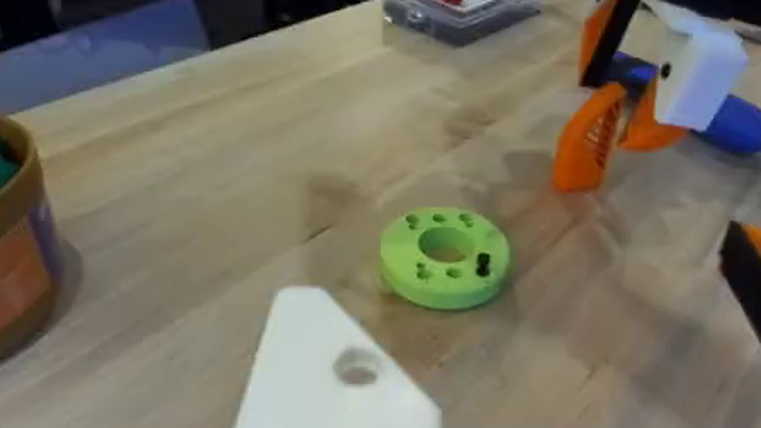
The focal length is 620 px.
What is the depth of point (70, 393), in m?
0.329
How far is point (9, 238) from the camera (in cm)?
31.3
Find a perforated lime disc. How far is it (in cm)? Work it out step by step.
Location: (444, 245)
Endpoints: (381, 258), (508, 258)
Size in the image = 508 - 381 = 127 px
True size ≈ 8.5 cm
Depth = focal length × true size / size in the image = 620 × 8.5 / 127 = 41.5 cm
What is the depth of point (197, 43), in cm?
165.0
